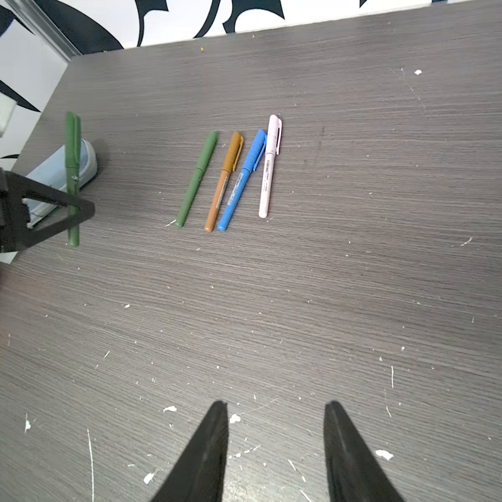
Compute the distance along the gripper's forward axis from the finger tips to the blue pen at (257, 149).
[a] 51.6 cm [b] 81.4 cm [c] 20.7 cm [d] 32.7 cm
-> d
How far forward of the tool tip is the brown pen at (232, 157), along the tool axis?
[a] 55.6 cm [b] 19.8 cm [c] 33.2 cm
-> c
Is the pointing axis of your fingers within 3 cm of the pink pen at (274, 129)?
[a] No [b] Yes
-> a
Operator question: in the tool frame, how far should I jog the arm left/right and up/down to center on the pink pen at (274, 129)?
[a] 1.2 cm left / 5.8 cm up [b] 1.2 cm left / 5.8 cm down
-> a
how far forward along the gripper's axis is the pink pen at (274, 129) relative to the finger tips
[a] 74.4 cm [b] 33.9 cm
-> b
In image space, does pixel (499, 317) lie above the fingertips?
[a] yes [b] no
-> a
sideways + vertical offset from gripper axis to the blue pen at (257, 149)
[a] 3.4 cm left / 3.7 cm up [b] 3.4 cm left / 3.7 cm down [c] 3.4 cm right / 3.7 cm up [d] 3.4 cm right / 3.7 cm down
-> a
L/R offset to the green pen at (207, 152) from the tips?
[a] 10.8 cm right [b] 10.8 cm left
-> b
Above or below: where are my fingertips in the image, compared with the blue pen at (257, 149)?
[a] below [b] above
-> a
